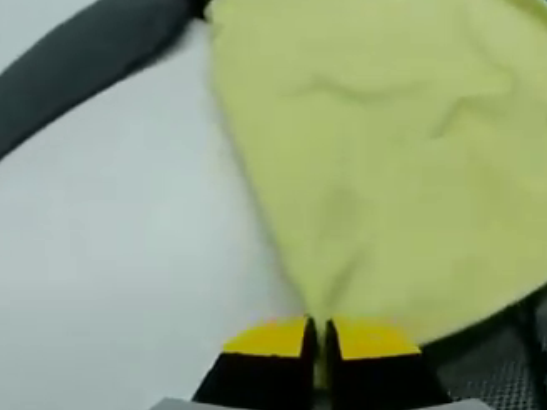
Input: Please report the distance between the lens and the spot at pixel (467, 355). Roughly is fine.
Output: 13 centimetres
Input: How far away from the viewer does the grey sleeve seen at (72, 77) sit? Roughly is fine.
Output: 22 centimetres
Input: what's the real distance the grey sleeve seen at (72, 77) to the spot at pixel (316, 84)
Roughly is fine.
Output: 18 centimetres
Input: Estimate how far from the lens the spot at pixel (254, 112) is. Roughly is fine.
Output: 19 centimetres
